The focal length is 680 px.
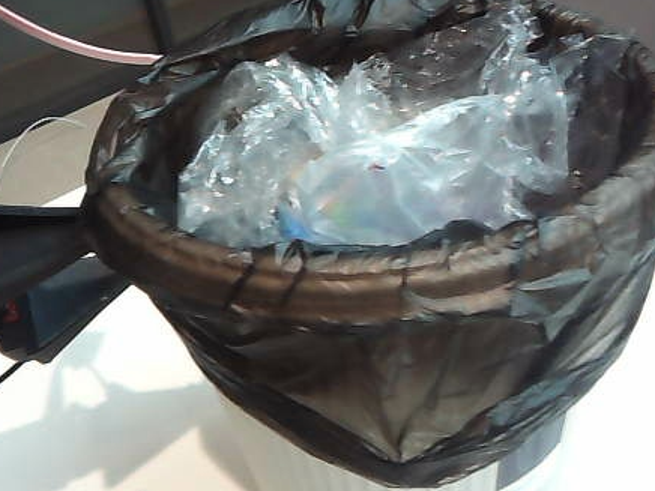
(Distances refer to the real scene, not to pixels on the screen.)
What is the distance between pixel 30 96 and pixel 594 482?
2.852m

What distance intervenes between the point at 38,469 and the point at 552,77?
1.401ft

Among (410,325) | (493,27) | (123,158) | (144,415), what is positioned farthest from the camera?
(144,415)

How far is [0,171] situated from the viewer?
2.497 m

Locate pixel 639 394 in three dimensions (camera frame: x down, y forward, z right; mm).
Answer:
(101, 474, 211)

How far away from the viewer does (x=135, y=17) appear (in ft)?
9.736

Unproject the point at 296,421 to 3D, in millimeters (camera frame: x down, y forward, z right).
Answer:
(64, 249, -11)

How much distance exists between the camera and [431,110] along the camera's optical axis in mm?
279

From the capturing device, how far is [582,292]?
21.7cm

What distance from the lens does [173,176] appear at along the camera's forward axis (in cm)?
29.4

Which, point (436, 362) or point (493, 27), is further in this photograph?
point (493, 27)

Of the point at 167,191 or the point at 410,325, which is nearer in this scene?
the point at 410,325

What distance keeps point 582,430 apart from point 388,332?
0.305 meters

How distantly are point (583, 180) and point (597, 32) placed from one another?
0.313 ft

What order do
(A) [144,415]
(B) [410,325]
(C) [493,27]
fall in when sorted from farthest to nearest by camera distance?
1. (A) [144,415]
2. (C) [493,27]
3. (B) [410,325]

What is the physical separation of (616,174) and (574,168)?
46 millimetres

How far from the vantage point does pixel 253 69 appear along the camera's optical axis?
30.6 centimetres

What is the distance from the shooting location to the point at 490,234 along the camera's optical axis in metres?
0.213

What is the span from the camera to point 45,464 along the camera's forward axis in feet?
1.600

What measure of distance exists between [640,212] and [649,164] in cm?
2.0

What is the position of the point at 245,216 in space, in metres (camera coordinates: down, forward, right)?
(-0.010, 0.245, -0.030)

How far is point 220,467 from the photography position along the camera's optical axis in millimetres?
467

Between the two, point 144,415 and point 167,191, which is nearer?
point 167,191
